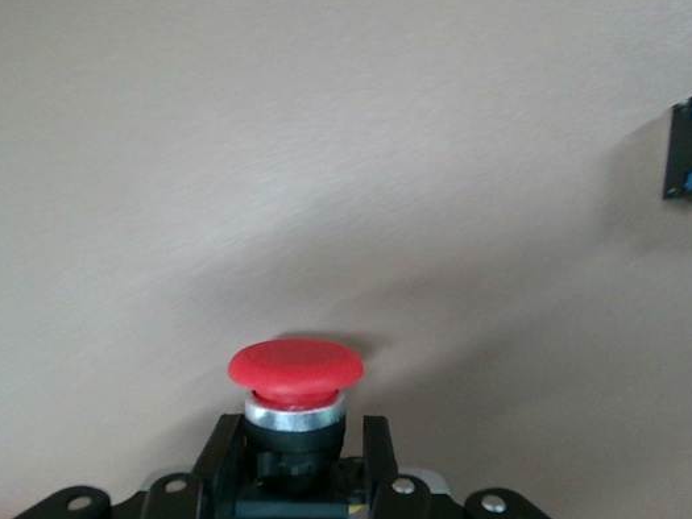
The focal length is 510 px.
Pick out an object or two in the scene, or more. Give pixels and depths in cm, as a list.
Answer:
- red button [294, 378]: 13.7 cm

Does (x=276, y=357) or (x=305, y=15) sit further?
(x=305, y=15)

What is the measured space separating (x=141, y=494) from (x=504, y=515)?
85 millimetres

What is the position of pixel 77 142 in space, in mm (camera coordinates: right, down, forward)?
(-94, -41, 174)

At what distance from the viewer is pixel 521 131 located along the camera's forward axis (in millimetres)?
171

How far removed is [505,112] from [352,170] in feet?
0.178

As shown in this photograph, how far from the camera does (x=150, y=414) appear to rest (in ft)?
0.594

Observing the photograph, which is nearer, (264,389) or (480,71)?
(264,389)

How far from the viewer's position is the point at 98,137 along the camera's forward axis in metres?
0.174

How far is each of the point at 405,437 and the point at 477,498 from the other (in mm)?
69

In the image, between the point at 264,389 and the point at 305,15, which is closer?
the point at 264,389

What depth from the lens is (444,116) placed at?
0.171m

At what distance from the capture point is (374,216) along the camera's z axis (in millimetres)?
174

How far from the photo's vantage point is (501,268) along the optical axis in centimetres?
17.4

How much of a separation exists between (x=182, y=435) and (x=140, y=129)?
0.357ft

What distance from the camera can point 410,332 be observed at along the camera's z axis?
0.176 m

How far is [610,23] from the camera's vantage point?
0.549ft

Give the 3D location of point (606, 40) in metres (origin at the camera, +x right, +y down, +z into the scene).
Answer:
(0.086, -0.072, 0.168)
